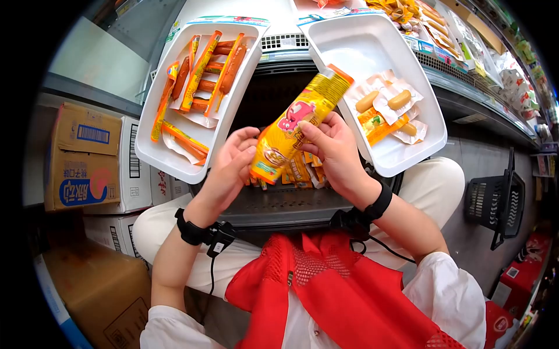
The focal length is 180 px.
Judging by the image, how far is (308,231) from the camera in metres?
0.426

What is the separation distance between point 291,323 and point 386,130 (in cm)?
37.9

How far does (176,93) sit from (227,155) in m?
0.241

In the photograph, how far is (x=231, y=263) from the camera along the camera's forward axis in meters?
0.361

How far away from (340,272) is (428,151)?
0.292 metres

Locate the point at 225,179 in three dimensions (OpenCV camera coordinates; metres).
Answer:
(-0.091, -0.011, 0.219)

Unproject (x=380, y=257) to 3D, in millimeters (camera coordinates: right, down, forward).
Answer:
(180, 150, 335)

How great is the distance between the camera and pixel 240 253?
0.388 meters

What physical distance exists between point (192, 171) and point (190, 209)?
0.127 metres

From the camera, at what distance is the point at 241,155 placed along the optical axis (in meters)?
0.217

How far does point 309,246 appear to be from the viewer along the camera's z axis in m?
0.364

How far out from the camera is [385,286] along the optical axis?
0.207 metres

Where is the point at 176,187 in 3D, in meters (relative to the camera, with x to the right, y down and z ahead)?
(-0.442, 0.001, 0.555)

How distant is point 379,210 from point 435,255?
0.136m

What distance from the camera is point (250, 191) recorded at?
653 mm

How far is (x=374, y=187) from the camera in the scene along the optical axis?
0.228m

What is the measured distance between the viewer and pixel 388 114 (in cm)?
30.5

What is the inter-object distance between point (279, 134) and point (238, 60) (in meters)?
0.203
